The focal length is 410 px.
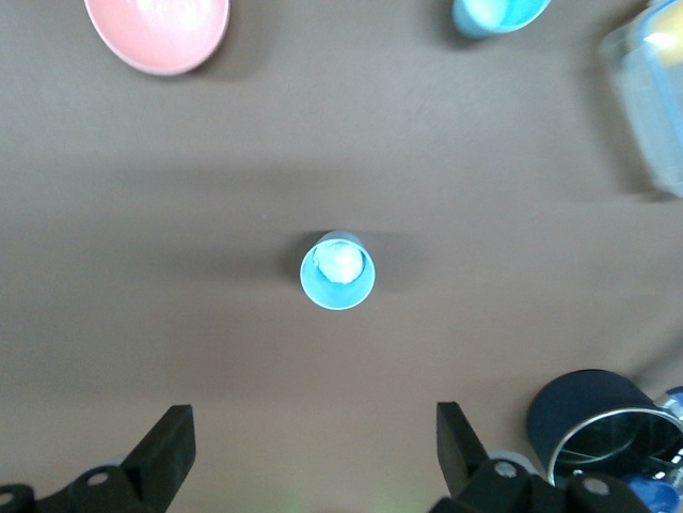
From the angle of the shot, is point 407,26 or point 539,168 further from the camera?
point 539,168

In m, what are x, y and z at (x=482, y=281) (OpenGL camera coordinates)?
(0.170, -0.029, -0.505)

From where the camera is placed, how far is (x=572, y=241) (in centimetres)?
48.6

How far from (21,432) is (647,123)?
877 mm

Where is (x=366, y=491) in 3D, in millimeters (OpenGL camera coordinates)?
(33, -347, -611)

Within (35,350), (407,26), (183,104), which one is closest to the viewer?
(407,26)

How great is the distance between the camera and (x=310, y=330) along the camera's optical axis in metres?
0.534

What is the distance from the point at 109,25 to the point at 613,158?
0.541m

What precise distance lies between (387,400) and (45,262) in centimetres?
47.8

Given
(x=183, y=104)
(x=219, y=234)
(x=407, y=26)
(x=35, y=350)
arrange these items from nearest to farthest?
(x=407, y=26)
(x=183, y=104)
(x=219, y=234)
(x=35, y=350)

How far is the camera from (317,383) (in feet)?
1.827

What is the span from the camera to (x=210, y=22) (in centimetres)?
41.5

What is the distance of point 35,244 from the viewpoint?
20.06 inches

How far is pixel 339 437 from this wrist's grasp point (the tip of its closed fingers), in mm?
462

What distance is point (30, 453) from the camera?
0.610 meters

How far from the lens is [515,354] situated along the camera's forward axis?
1.751 feet

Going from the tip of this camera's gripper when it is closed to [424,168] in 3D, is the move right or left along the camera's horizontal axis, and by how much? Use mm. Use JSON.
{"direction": "right", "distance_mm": 101}

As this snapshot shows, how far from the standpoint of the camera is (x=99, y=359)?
55.7 cm

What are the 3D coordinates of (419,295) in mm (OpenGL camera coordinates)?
(94, -46, -514)

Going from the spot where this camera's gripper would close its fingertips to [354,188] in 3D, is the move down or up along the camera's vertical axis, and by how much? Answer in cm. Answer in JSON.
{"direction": "up", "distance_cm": 14.0}

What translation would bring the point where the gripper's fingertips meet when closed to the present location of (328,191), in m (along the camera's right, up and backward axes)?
(-0.008, 0.136, -0.315)

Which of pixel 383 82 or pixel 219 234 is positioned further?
pixel 219 234

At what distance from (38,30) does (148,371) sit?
41.9 centimetres

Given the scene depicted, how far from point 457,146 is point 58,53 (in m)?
0.446

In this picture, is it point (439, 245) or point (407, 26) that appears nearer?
point (407, 26)

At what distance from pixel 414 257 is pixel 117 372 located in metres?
0.430

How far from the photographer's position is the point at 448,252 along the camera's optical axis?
0.496 metres
